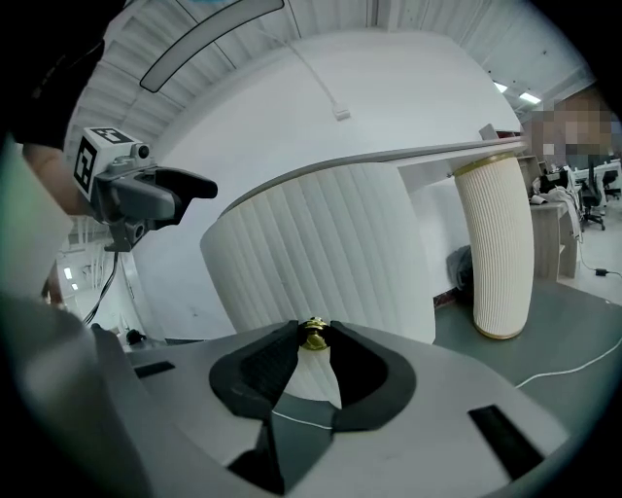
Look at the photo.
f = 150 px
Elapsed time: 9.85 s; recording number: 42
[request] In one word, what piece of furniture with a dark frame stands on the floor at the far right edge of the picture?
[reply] Chair
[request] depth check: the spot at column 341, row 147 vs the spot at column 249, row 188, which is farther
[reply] spot at column 249, row 188
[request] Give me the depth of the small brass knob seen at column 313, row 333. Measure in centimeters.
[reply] 10.6
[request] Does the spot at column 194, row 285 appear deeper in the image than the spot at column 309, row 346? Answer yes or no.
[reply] yes
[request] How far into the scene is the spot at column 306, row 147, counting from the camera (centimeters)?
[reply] 77.5
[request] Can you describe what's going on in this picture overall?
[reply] This is a wide fisheye view of a bright indoor room with a white wall and a ribbed ceiling. Black gripper jaws at the bottom are around a small gold-coloured item, in front of a pale ridged counter-like piece of furniture. A second gripper device with black-and-white markers is on the left, and office chairs and desks can be seen on the far right.
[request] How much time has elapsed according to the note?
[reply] 9.85 s
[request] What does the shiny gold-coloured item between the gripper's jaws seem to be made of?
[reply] It seems to be made of brass or another gold-coloured metal.
